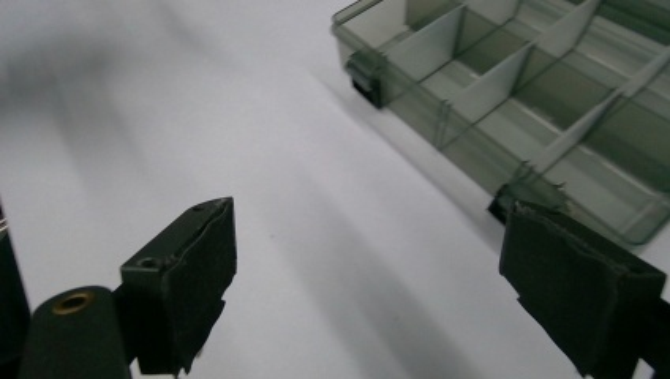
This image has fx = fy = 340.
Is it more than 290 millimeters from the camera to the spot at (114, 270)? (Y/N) N
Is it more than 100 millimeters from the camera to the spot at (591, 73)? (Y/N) Y
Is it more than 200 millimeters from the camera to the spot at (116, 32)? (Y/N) Y
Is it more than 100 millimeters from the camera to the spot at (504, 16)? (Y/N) Y
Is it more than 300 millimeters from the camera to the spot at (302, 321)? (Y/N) N
